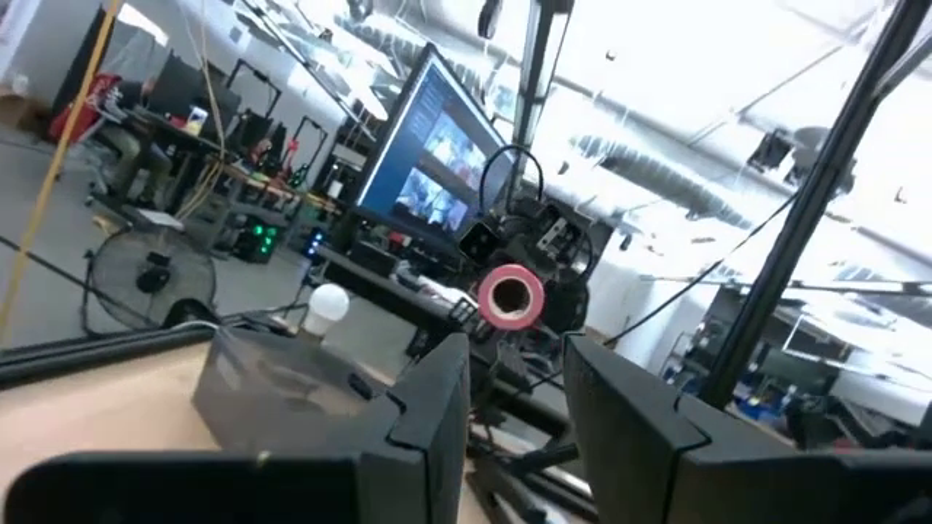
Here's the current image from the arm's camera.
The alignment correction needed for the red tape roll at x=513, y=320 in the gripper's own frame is 1.2 inches right and 5.9 inches down.
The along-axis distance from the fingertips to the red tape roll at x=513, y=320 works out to 12.5 inches.
